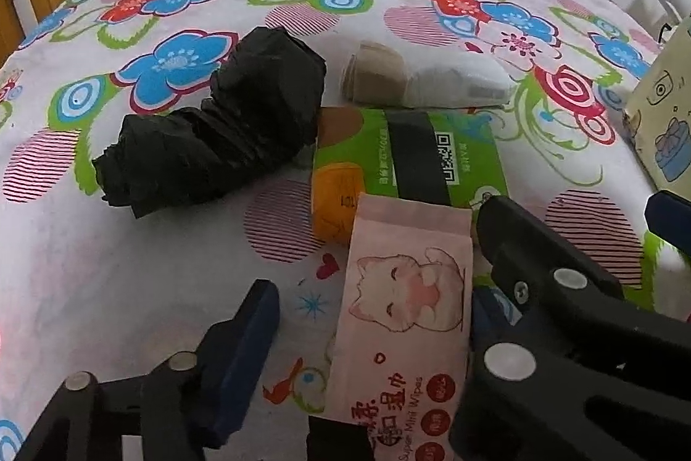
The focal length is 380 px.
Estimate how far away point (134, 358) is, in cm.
10.4
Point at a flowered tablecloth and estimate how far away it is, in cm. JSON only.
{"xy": [56, 284], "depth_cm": 11.4}
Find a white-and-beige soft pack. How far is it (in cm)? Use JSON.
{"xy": [427, 74], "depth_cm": 18.3}
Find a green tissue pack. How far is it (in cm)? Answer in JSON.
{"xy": [408, 161], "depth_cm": 13.7}
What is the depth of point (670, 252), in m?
0.149
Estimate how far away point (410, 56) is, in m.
0.227
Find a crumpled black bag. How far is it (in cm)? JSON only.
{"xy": [218, 129], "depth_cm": 13.9}
